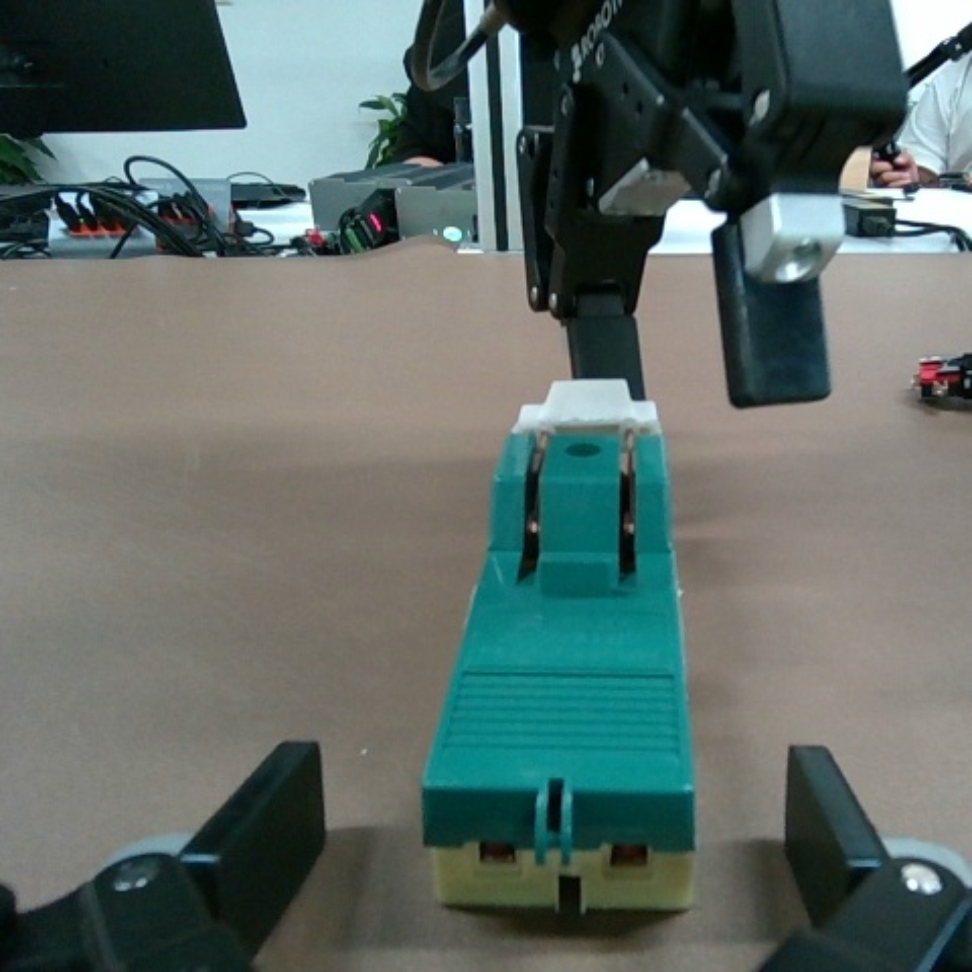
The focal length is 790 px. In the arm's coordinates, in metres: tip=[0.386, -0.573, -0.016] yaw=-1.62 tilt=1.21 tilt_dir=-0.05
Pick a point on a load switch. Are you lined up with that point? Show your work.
Load switch: pixel (570, 677)
Where the gripper would land if it went straight down: (556, 791)
Error right in the image: about 0.004 m
Error up in the image: about -0.005 m, ignoring height (the point only appears above the landing spot because of the viewpoint)
Image right, in the arm's axes = (cos(yaw), sin(yaw)) = (cos(-1.62), sin(-1.62)) = (-0.049, -0.999)
Image up, in the arm's axes = (-sin(yaw), cos(yaw)) = (0.999, -0.049)
Move = error right * image right + error up * image up = 0.004 * (-0.049, -0.999) + (-0.005) * (0.999, -0.049) = (-0.005, -0.004) m
Goal = tip + move = (0.386, -0.573) + (-0.005, -0.004) = (0.381, -0.577) m
Distance to move = sqrt((-0.005)^2 + (-0.004)^2) = 0.006 m
Lined up (within 0.02 m)? 0.006 < 0.02, so yes
